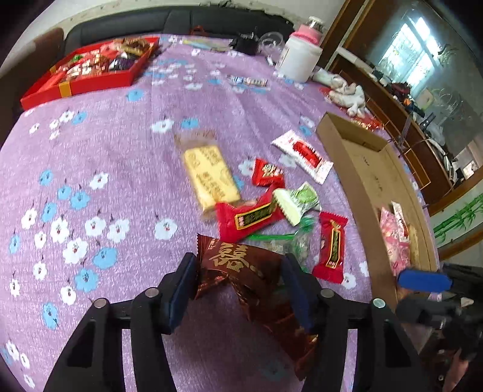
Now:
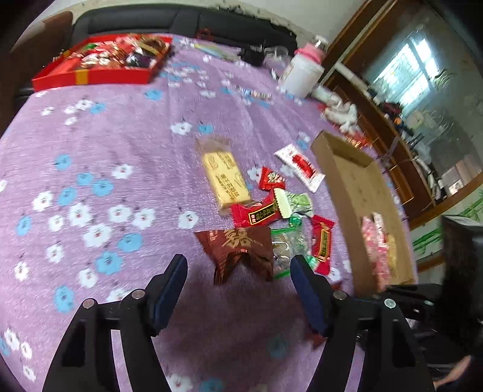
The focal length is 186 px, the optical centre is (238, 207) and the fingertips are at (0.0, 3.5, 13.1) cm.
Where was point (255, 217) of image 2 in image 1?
[244, 220]
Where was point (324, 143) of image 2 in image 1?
[331, 127]
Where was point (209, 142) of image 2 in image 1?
[191, 137]
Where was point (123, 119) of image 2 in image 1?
[103, 126]
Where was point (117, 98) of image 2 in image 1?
[98, 104]
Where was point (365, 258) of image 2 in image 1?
[385, 258]
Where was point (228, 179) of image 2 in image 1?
[211, 177]
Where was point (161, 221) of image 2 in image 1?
[137, 232]
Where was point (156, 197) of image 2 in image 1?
[132, 206]
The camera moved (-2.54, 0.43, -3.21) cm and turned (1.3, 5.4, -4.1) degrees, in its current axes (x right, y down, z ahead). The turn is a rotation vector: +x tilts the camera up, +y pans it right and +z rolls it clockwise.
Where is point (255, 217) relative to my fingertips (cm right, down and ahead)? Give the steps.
Match in image 1: (244, 220)
Lens distortion: small
Without the rotation = (244, 220) rotated by (-1.3, -5.4, 4.1) degrees = (225, 224)
Disparity in x = 225 − 255 = -30 px
Pixels from centre = 225 − 238 = -13 px
Depth = (focal length × move right − pixels from centre × move ahead) ÷ disparity = (186 × (-2.54) − (-13) × (-3.21)) ÷ (-30) = (-472.44 − 41.73) ÷ (-30) = -514.17 ÷ (-30) = 17.1 cm
Right of the camera = (x − centre x) × depth ÷ focal length = (255 − 238) × 17.1 ÷ 186 = 1.6 cm
Down from the camera = (y − centre y) × depth ÷ focal length = (217 − 207) × 17.1 ÷ 186 = 0.9 cm
From the fingertips = (right, down, depth) − fingertips = (1.6, 0.9, 17.1) − (0.0, 3.5, 13.1) = (1.6, -2.6, 4.0) cm
Between the fingers? no
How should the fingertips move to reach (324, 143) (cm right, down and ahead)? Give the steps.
Match in image 1: (331, 127)
Lens distortion: too large to triangulate
Depth by eye ≈ 26.7 cm
Right of the camera ≈ 14.0 cm
Down from the camera ≈ -10.5 cm
From the fingertips = (right, down, depth) − fingertips = (14.0, -10.5, 26.7) − (0.0, 3.5, 13.1) = (14.0, -14.0, 13.6) cm
Between the fingers? no
